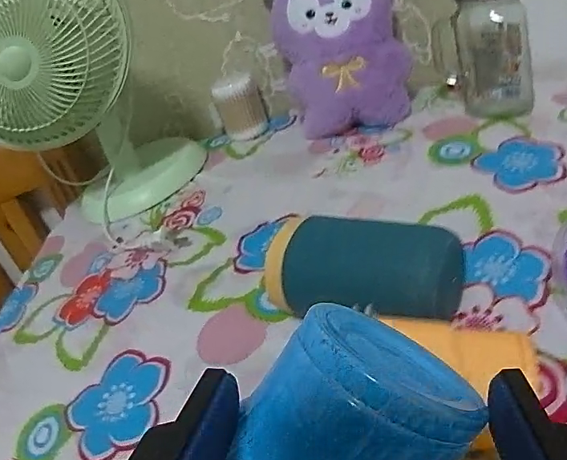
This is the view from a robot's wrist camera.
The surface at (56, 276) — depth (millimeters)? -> Roughly 489 mm
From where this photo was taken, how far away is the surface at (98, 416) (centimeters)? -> Roughly 30.3 cm
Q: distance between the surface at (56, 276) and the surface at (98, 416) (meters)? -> Roughly 0.232 m
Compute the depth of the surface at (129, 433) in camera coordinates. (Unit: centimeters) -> Roughly 28.2 cm
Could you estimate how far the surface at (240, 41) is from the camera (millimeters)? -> Roughly 594 mm
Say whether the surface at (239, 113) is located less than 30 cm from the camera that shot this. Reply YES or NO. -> NO
